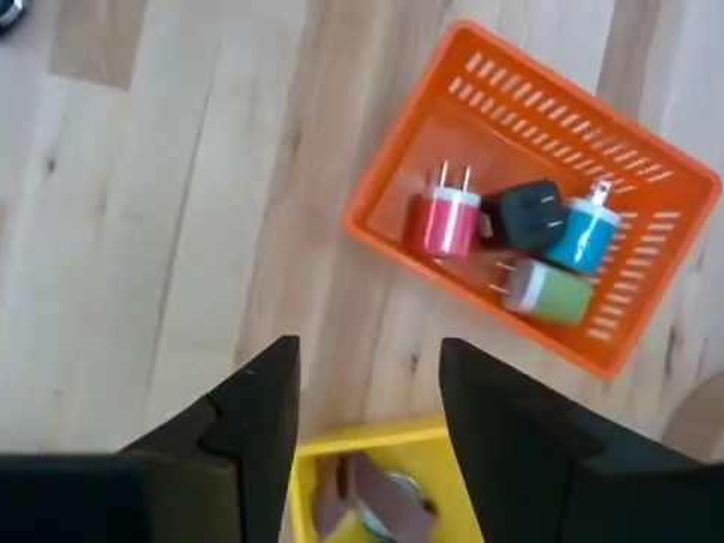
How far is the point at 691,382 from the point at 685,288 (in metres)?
0.06

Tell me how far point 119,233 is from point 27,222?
0.05 m

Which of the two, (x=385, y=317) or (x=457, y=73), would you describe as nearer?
(x=457, y=73)

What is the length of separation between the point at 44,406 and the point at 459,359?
264 millimetres

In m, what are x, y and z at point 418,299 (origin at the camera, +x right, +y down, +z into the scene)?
(0.032, 0.016, 0.287)

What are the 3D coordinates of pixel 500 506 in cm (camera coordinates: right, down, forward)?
(2.2, 3.7, 7.8)

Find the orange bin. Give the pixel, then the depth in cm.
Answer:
(551, 227), 25.5 cm

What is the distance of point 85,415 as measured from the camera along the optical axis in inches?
10.35

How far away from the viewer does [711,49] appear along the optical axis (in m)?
0.31

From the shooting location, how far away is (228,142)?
271 millimetres

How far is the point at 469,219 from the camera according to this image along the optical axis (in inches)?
10.14

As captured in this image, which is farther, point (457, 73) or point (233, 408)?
point (457, 73)

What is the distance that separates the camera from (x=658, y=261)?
0.828ft

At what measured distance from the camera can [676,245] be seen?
24.9 cm

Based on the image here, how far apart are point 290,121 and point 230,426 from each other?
236mm

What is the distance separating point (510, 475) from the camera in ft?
0.24

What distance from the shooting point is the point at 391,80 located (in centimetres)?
28.2

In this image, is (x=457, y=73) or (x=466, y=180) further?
(x=466, y=180)
